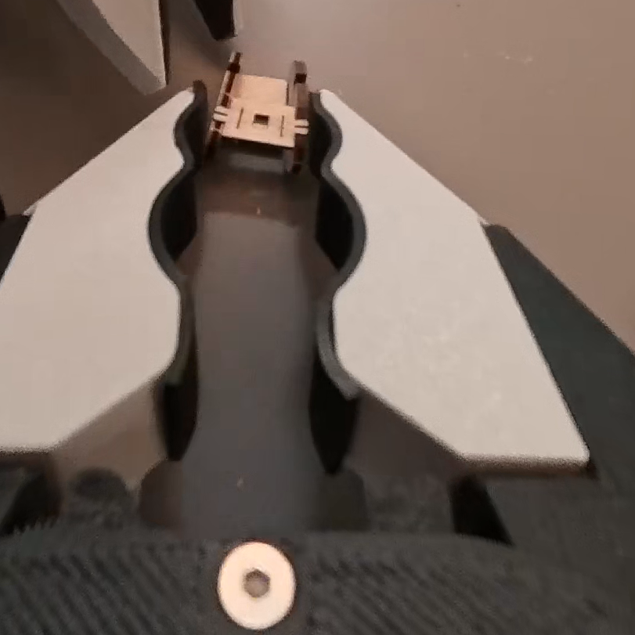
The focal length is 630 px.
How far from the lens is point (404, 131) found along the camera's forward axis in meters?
0.152

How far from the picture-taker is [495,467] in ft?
0.233

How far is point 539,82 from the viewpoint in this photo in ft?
0.513

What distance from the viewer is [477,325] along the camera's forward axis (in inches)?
3.23

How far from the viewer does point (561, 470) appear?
71 millimetres

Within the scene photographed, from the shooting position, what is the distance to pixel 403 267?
88 millimetres

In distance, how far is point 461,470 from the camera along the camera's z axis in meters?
0.071

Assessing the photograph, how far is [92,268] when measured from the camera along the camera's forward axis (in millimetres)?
84

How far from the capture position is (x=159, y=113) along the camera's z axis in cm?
11.1
